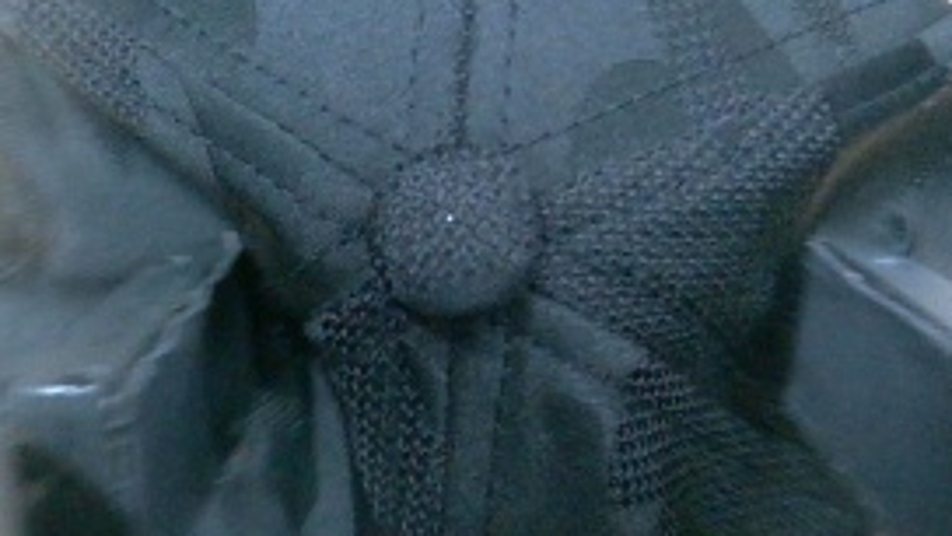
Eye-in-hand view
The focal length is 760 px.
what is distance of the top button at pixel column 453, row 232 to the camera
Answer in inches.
approximately 3.0 inches
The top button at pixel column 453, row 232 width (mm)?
approximately 16 millimeters
